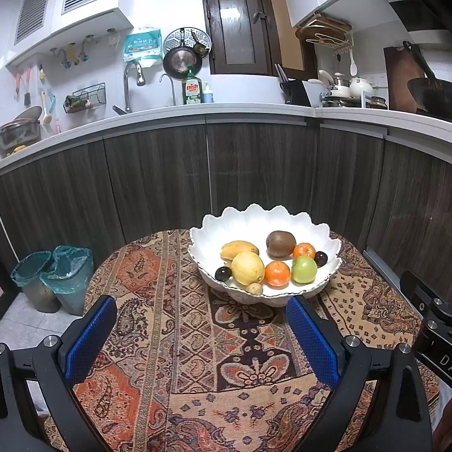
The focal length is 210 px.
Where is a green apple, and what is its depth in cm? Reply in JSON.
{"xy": [304, 269], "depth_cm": 32.5}
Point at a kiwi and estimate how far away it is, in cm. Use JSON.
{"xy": [281, 243], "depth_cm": 38.8}
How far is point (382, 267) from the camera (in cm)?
42.9
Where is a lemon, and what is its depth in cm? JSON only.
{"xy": [248, 268], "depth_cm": 32.8}
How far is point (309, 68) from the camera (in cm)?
101.8
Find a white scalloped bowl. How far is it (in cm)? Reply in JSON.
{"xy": [239, 222], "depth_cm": 48.7}
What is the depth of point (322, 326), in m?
0.074
